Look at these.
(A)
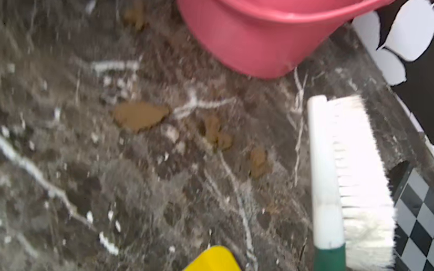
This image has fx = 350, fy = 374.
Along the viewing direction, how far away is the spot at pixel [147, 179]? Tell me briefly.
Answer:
Depth: 30.6 cm.
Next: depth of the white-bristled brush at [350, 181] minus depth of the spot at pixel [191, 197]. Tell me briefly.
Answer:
-19.5 cm.
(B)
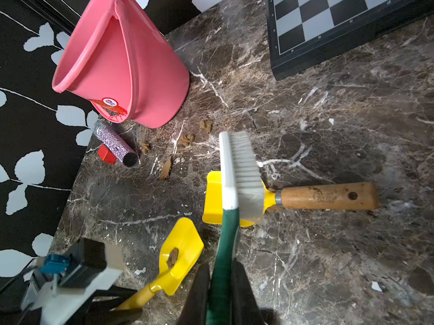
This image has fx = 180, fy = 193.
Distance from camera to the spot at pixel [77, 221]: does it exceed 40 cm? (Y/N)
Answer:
Y
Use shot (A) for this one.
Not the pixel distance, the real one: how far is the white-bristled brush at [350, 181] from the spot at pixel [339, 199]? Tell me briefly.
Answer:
Roughly 1.2 cm in a straight line.
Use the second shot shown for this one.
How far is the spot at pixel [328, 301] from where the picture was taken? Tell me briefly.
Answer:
16.7 cm, roughly.
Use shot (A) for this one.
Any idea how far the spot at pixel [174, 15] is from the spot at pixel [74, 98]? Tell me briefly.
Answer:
Around 14.0 cm, point to point.
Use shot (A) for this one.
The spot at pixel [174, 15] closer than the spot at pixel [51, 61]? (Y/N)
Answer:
N
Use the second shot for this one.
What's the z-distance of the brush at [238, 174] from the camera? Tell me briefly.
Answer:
12.7 cm, roughly.
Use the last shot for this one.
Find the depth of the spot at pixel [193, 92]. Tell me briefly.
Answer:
Estimated at 39.0 cm.
